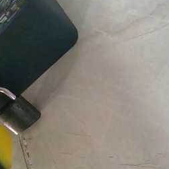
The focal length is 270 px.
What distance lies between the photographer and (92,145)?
212mm

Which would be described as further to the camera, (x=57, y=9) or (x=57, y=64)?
(x=57, y=64)

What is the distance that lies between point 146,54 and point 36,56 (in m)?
0.09

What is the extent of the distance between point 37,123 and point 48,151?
0.03 metres

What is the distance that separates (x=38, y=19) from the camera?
0.632 feet

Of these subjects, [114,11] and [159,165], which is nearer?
[159,165]

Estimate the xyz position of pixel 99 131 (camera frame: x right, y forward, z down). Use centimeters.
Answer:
(1.2, 21.2, 3.7)

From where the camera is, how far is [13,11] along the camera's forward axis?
0.590 feet

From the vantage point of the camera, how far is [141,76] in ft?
0.68

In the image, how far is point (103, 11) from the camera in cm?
23.7

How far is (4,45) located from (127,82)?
0.10 metres

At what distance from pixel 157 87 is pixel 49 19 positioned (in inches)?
3.66

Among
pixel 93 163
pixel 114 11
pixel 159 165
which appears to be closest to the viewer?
pixel 159 165

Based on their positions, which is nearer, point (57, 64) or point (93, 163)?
point (93, 163)

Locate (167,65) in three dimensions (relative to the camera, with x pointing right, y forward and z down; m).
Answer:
(0.058, 0.202, -0.013)

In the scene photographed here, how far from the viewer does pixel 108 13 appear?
0.770 ft

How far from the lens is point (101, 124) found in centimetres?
21.3

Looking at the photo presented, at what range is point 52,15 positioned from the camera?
200 millimetres

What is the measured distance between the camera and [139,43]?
0.21 metres

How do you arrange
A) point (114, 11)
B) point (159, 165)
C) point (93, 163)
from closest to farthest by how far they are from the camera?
point (159, 165) → point (93, 163) → point (114, 11)

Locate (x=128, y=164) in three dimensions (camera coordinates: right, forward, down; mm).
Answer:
(32, 196, 59)

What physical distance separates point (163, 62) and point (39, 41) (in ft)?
0.31

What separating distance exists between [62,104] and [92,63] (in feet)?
0.14
